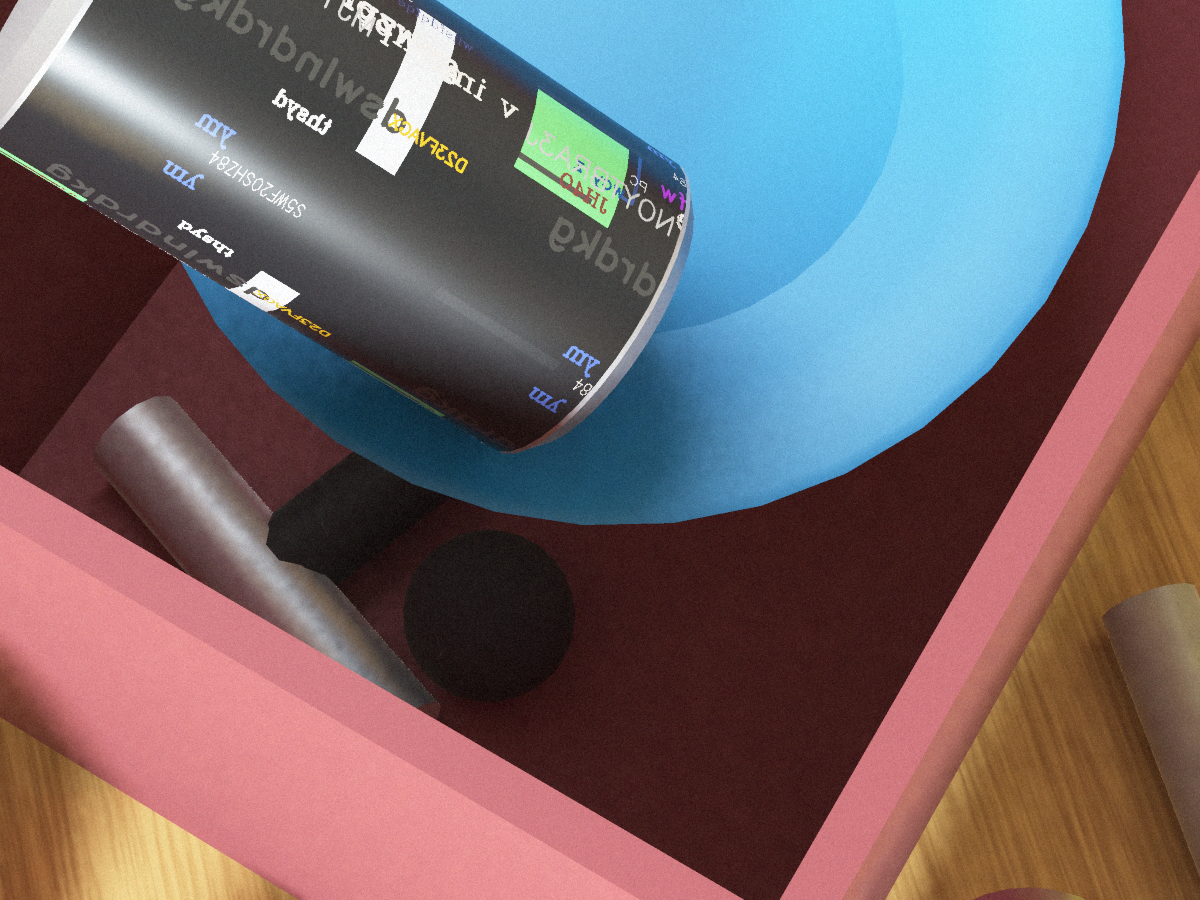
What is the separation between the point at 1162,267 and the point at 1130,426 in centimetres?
9.1

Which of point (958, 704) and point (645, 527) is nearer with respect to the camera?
point (958, 704)

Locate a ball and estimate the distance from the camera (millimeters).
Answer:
[489, 615], 583 millimeters

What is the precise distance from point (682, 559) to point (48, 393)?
172 millimetres

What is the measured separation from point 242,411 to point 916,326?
230mm

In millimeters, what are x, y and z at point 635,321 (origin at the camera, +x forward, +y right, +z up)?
(441, 6, 23)

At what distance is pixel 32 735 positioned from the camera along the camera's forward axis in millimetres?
616

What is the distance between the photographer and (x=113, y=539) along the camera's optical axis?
40.3 cm

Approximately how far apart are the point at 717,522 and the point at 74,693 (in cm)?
18.8

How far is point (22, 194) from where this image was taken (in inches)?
22.51

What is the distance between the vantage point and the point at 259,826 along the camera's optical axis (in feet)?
1.751

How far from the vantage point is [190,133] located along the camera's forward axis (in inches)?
16.22

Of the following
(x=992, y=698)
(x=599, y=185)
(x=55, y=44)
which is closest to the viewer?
(x=55, y=44)

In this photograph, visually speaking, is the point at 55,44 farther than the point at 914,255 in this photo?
No

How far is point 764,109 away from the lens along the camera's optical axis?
0.510m

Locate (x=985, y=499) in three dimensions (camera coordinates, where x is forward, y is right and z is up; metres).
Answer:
(0.638, 0.101, -0.013)

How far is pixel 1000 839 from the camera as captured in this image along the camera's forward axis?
1.985 feet

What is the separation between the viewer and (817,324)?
495mm
